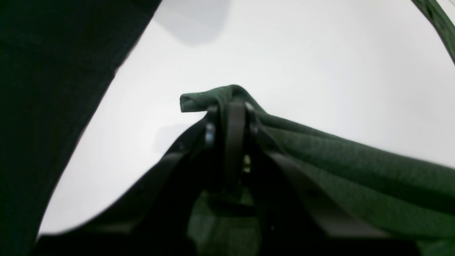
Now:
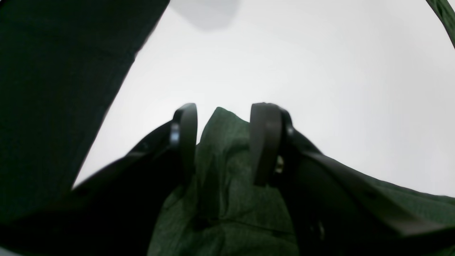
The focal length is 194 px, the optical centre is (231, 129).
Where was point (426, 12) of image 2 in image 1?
[416, 16]
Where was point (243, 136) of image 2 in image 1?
hidden
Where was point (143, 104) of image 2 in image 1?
[125, 124]
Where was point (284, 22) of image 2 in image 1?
[273, 31]
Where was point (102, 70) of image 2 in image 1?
[80, 89]
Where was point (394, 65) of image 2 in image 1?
[388, 72]
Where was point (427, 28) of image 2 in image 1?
[419, 32]
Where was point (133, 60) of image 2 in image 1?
[114, 76]
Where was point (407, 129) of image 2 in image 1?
[406, 139]
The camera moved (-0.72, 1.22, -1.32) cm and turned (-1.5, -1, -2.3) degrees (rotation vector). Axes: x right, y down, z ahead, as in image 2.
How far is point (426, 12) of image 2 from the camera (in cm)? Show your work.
Same point in image 1: (416, 16)
Lens distortion: too large to triangulate
Depth by eye ≈ 29.3 cm
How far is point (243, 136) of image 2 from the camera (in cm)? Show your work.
Same point in image 1: hidden, so can't triangulate
Depth by eye ≈ 18.8 cm
